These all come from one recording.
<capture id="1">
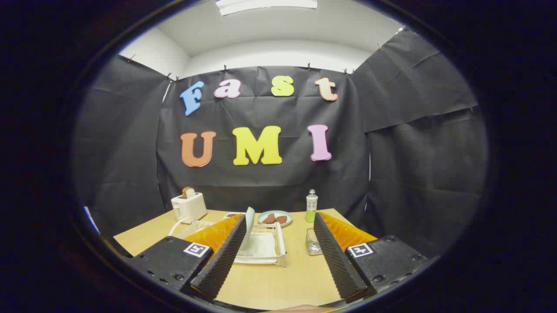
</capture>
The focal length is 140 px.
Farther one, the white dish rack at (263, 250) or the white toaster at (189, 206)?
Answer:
the white toaster
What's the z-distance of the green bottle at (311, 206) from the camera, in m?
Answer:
0.675 meters
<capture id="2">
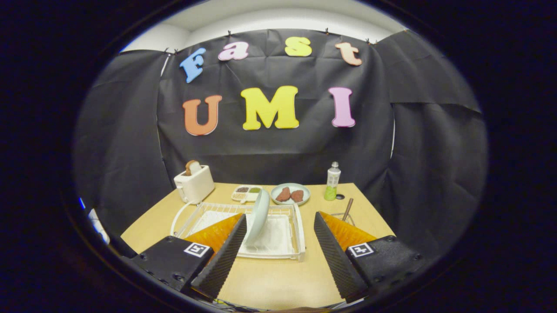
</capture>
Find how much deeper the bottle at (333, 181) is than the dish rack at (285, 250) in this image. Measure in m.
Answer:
0.259 meters
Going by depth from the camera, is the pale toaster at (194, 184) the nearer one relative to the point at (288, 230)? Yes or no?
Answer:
no
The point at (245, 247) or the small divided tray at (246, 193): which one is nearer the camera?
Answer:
the point at (245, 247)
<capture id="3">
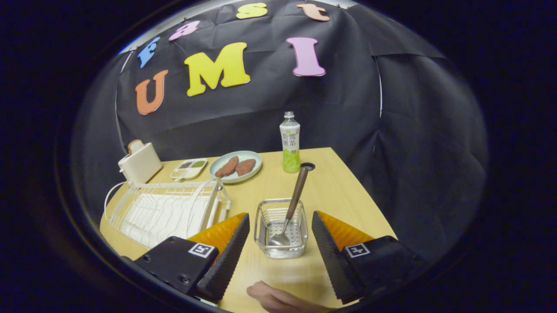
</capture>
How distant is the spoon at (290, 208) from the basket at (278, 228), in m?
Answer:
0.077 meters
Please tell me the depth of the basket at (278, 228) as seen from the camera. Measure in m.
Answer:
0.247 meters
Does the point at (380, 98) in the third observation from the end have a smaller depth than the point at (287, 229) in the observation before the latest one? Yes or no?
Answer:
no
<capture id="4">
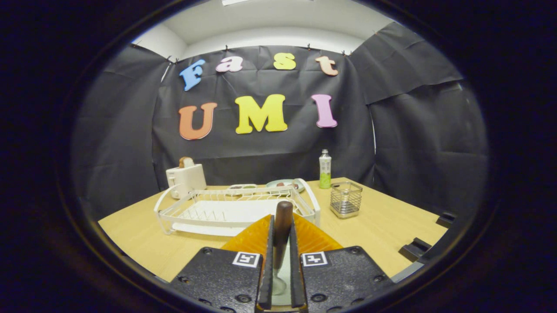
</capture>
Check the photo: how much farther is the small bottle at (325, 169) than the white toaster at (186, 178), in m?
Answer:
0.129 meters
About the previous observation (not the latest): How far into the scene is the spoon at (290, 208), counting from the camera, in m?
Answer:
0.214 meters
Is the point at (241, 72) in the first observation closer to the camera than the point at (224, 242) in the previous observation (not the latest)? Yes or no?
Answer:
no
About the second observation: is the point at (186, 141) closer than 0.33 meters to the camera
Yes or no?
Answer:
no
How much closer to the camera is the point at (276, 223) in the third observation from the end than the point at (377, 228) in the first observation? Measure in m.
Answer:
0.283 meters
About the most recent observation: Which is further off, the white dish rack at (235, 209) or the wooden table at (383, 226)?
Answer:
the white dish rack
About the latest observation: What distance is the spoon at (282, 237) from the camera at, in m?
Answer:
0.104 meters
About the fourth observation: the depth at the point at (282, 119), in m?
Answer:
0.891 meters
